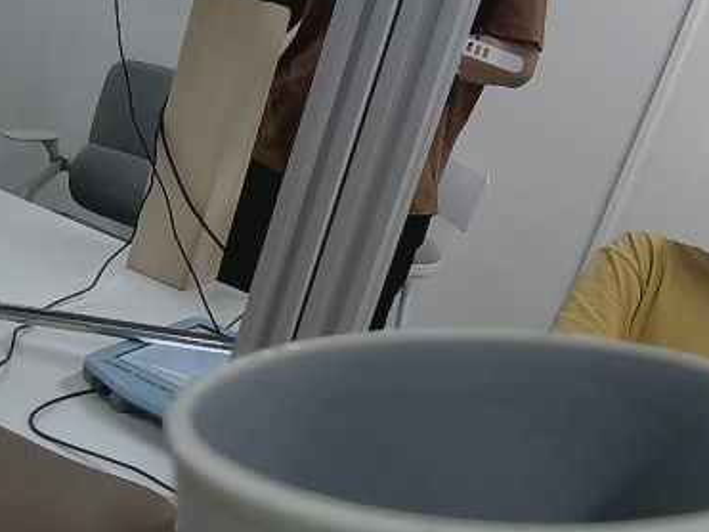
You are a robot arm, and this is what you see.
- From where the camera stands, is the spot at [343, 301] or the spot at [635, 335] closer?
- Looks like the spot at [343, 301].
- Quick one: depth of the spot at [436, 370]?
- Roughly 15.1 centimetres from the viewpoint.
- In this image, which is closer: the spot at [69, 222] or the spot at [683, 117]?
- The spot at [69, 222], by the look of it.
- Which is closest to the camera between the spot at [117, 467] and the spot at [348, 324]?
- The spot at [348, 324].
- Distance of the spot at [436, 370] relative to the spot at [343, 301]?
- About 30.6 centimetres apart.
